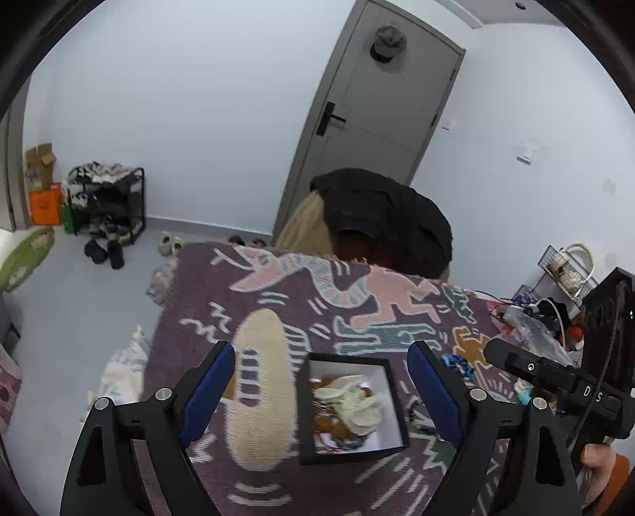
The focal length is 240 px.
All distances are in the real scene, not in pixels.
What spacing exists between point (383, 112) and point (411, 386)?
64.18 inches

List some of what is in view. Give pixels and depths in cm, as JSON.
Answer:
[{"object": "open black box", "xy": [353, 409], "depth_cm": 23.0}, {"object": "purple woven blanket", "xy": [357, 302], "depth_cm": 44.6}, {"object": "patterned blanket", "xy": [254, 286], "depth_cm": 39.1}]

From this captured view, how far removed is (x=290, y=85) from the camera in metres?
1.135

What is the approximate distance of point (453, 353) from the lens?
41.1 centimetres

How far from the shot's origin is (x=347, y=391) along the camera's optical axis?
9.87 inches

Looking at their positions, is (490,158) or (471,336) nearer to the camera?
(471,336)

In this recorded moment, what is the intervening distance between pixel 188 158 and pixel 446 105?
6.051 ft

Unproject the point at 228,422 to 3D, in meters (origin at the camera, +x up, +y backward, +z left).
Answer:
(-0.155, -0.212, 0.097)

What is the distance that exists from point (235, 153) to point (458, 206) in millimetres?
1409

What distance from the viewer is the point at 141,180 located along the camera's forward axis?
1231 mm

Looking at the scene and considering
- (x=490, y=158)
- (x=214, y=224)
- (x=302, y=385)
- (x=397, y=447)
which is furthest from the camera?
(x=214, y=224)

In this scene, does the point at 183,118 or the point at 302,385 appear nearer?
the point at 302,385

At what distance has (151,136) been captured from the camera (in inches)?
43.71

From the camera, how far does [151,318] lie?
40.66 inches

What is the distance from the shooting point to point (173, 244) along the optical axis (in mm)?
1388

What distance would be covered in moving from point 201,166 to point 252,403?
5.160 ft

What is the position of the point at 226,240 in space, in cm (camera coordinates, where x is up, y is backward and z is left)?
(26.9, -172.8, 69.8)

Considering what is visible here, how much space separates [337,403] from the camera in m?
0.238
